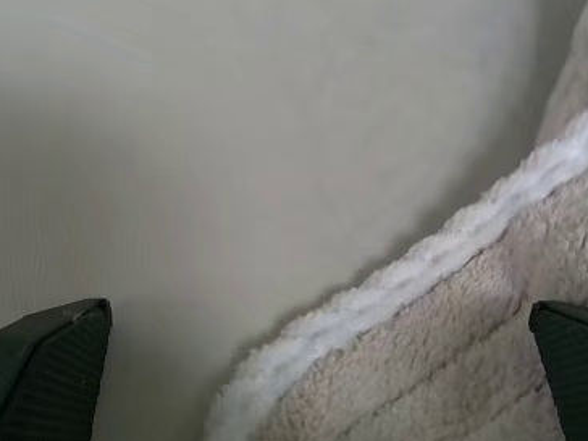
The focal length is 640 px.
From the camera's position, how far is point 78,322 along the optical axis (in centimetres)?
8.3

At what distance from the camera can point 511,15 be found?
0.147m

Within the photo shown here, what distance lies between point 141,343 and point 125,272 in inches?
0.51

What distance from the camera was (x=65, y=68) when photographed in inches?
4.81

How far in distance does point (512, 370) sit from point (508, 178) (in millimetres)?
31

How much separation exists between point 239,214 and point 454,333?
0.138 feet

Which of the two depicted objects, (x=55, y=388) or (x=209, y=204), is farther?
(x=209, y=204)

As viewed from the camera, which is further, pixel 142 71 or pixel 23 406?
pixel 142 71

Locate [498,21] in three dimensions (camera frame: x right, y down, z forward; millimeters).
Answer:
(44, -43, 146)

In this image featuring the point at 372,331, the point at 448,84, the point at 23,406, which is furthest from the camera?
the point at 448,84

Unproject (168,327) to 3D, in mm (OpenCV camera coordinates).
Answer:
(-20, 17, 101)

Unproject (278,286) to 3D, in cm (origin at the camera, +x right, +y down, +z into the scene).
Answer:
(-0.3, 1.1, 10.8)

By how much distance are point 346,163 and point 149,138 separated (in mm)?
37

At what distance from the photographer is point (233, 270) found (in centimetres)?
10.9

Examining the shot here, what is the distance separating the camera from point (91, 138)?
117 millimetres

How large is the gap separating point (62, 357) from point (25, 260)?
3.2 centimetres

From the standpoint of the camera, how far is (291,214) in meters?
0.116

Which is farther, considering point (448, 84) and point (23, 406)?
point (448, 84)

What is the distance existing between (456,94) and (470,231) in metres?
0.041

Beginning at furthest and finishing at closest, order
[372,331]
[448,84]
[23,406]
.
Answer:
1. [448,84]
2. [372,331]
3. [23,406]

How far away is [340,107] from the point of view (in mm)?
128

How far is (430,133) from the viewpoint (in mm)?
128

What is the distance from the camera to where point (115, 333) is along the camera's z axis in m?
0.100
